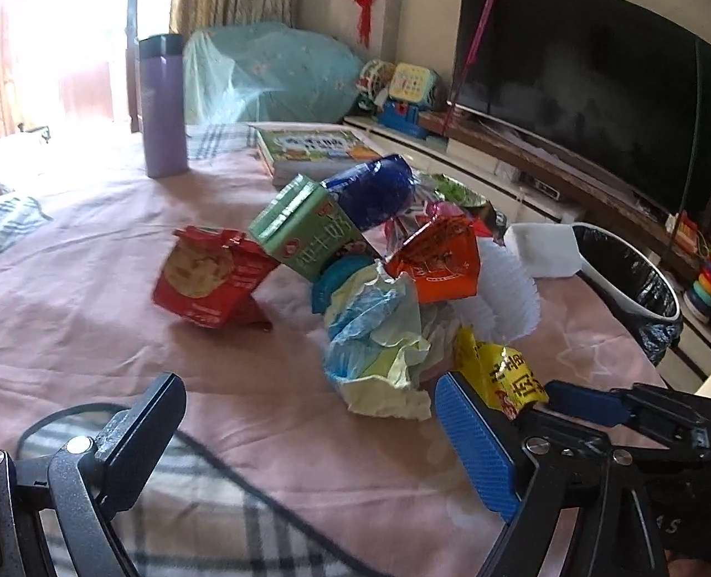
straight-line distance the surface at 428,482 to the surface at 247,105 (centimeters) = 161
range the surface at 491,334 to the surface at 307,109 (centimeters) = 160
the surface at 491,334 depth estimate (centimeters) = 22
